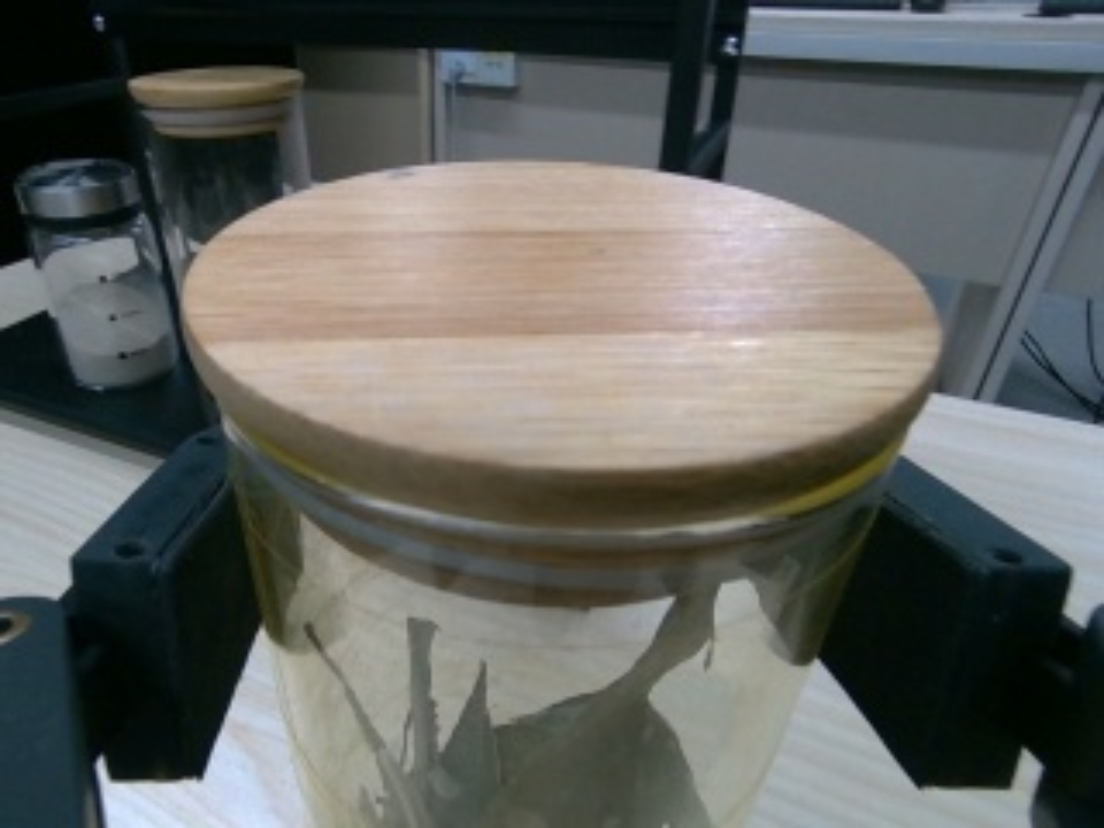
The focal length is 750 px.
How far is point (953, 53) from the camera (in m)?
1.177
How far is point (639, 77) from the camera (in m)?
1.452
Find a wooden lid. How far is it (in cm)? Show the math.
Location: (522, 343)
Opposite edges: (191, 345), (936, 345)
Apparent span = 936 − 191 = 745 px
Physical span ≈ 6.1 cm
Depth = focal length × physical span ÷ apparent span = 750 × 6.1 ÷ 745 = 6.1 cm
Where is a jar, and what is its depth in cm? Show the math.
Location: (225, 139)
Opposite edges: (158, 182), (306, 148)
Apparent span = √((306 − 158)² + (182 − 148)²) = 152 px
Physical span ≈ 6.0 cm
Depth = focal length × physical span ÷ apparent span = 750 × 6.0 ÷ 152 = 29.6 cm
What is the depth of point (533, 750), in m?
0.063
